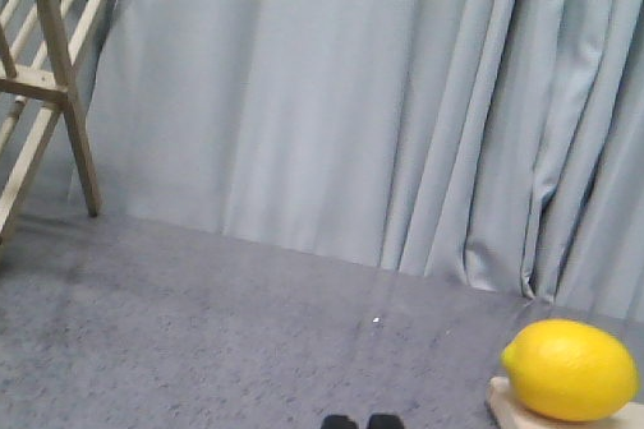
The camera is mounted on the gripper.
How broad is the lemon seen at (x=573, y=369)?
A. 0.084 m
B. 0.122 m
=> A
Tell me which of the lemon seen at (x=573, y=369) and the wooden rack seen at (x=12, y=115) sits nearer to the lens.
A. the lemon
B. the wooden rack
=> A
